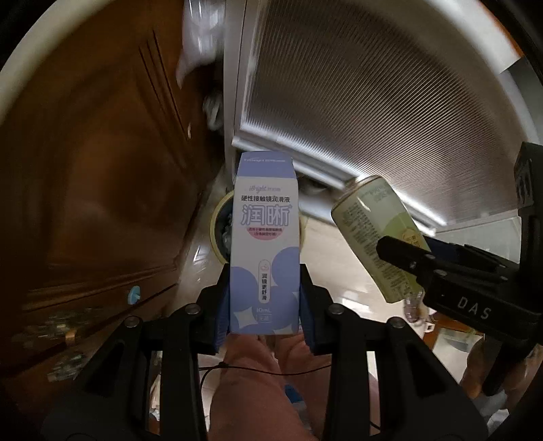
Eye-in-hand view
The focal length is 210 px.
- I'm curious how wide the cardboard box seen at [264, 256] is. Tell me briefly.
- Close to 3.4 cm.
